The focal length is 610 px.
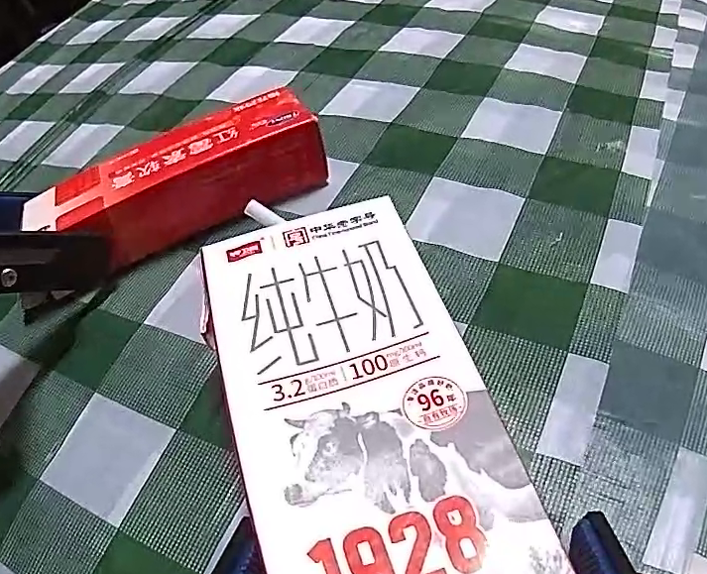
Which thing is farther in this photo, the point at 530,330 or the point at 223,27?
the point at 223,27

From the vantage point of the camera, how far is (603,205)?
19.2 centimetres

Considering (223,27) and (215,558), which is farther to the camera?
(223,27)

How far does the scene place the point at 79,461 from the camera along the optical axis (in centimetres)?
15.5

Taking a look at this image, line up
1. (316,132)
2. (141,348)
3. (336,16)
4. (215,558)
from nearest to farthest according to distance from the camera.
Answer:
1. (215,558)
2. (141,348)
3. (316,132)
4. (336,16)

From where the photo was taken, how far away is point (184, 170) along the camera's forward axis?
7.51 inches

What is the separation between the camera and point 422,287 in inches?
5.05

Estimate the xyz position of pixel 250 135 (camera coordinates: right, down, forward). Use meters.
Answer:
(-0.035, -0.051, 0.198)

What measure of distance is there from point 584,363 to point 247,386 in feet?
0.294

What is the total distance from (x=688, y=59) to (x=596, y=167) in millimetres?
118

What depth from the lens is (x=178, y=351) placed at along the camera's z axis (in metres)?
0.175

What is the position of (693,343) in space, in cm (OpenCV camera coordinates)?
(9.5, 1.3, 15.1)

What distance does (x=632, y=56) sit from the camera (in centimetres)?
26.3

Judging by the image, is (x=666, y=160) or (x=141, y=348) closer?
(x=141, y=348)

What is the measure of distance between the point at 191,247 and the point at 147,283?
20 millimetres

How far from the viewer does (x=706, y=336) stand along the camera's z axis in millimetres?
152

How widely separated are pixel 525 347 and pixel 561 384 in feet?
0.049

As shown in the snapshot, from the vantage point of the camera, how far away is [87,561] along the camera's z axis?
135 millimetres

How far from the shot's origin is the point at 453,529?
91 millimetres

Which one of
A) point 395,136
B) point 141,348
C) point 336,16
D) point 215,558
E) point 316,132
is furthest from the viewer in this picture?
point 336,16

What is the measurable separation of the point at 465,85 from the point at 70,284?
0.575ft

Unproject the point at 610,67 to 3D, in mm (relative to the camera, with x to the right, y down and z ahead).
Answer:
(116, -107, 255)

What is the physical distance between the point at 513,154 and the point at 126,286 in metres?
0.144
